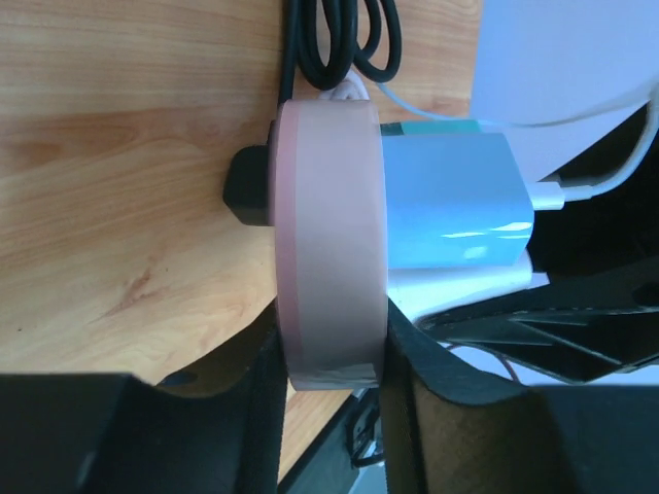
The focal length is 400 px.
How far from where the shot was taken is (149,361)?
176mm

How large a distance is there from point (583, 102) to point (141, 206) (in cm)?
58.3

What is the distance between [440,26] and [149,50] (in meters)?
0.332

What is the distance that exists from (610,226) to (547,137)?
1.531 ft

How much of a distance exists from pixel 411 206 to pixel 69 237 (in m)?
0.114

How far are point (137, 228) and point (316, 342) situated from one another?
0.314ft

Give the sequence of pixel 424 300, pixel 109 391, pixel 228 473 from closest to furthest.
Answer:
pixel 109 391 < pixel 228 473 < pixel 424 300

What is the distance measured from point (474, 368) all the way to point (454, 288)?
0.068 meters

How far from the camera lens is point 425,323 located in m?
0.159

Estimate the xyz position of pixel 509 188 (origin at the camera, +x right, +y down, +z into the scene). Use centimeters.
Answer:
(5.2, -1.8, 12.0)

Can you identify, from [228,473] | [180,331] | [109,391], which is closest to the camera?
[109,391]

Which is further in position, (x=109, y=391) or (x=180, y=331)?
(x=180, y=331)

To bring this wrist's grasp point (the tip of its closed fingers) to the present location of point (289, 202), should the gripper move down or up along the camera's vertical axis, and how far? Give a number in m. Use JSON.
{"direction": "up", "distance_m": 0.032}

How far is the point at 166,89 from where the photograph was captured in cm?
15.5

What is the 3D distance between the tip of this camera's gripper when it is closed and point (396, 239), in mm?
42

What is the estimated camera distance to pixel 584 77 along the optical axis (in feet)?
1.711

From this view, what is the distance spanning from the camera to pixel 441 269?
0.143m

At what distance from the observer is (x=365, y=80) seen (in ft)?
0.938

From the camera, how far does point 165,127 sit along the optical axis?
0.158m

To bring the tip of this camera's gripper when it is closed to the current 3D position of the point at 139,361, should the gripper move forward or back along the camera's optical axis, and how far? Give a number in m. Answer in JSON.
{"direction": "forward", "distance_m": 0.022}

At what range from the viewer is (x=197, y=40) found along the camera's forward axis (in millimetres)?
162

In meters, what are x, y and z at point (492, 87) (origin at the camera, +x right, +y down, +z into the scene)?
(0.227, -0.235, 0.579)

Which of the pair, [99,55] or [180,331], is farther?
[180,331]

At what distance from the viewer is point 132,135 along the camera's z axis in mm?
147

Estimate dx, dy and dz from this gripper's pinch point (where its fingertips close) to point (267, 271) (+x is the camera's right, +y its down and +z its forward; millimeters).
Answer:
(-39, -8, 87)

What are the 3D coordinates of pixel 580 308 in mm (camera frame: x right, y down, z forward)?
(83, 20, 135)

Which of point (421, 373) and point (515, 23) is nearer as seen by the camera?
point (421, 373)
